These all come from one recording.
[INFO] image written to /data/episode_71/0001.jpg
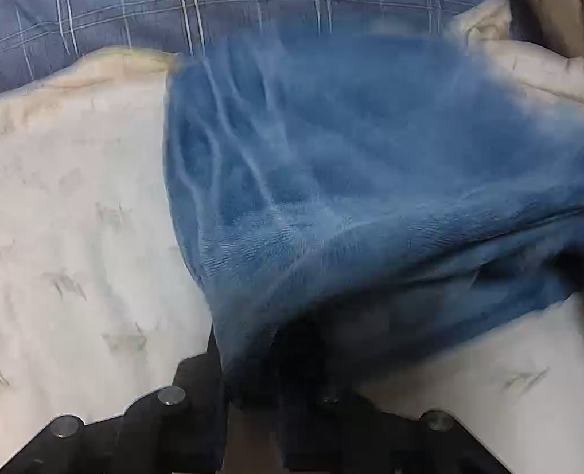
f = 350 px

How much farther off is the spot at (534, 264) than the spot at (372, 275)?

27 mm

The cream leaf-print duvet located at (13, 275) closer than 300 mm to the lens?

yes

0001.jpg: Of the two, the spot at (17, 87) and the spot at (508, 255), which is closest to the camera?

the spot at (508, 255)

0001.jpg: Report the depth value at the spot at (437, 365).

119 mm

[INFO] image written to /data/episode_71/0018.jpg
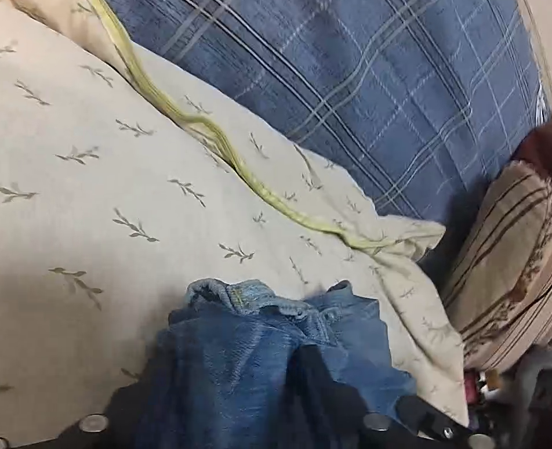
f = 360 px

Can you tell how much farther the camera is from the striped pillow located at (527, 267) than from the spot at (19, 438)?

302 mm

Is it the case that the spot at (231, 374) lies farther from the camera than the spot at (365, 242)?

no

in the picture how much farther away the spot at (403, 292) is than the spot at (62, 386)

329 mm

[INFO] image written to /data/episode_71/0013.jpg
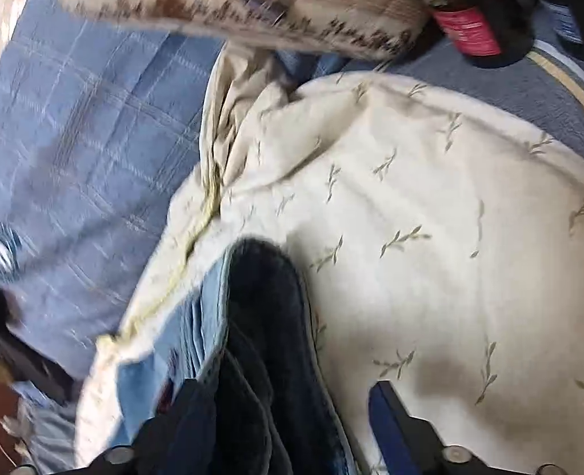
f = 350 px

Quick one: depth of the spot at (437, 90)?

164 mm

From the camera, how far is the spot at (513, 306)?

106 mm

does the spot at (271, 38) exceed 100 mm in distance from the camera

yes

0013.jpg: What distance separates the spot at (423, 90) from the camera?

169 mm

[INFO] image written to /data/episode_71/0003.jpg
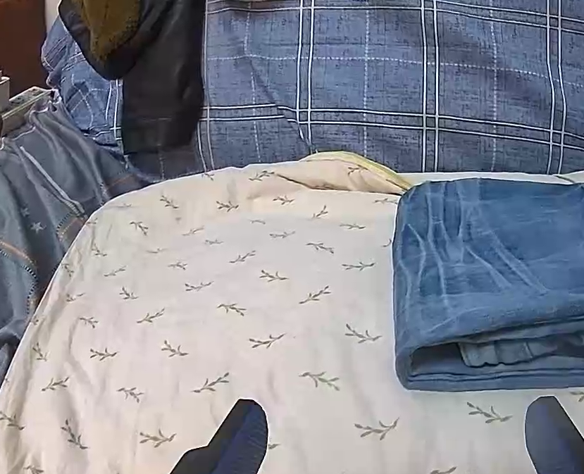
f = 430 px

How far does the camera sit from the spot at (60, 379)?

305 mm

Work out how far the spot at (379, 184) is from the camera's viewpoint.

478 mm

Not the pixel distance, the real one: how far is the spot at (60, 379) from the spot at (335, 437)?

228 mm

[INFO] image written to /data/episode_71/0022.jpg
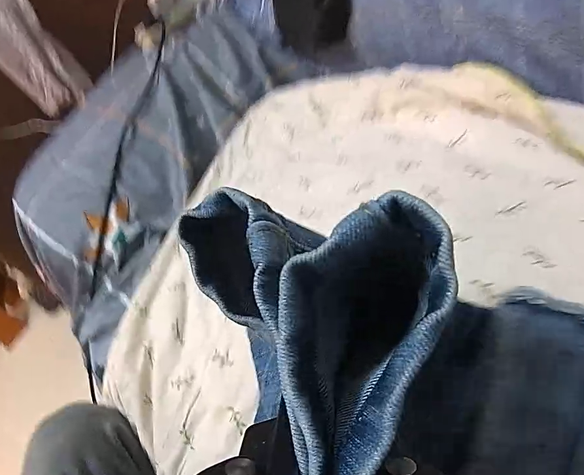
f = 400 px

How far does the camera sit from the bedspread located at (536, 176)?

283 mm

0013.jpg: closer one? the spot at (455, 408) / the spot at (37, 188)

the spot at (455, 408)

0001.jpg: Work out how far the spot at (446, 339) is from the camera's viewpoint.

118 mm

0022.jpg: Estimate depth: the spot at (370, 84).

443 mm

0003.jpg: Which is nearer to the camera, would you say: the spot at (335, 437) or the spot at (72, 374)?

the spot at (335, 437)

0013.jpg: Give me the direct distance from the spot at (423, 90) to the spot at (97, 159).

414 mm

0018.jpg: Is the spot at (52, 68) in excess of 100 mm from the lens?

yes

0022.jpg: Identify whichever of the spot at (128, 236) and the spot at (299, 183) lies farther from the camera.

the spot at (128, 236)

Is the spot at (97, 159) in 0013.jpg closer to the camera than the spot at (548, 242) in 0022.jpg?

no

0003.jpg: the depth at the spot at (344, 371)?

274 mm

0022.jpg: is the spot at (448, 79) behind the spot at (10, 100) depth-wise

no

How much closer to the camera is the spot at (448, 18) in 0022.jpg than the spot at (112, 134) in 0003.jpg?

218 mm

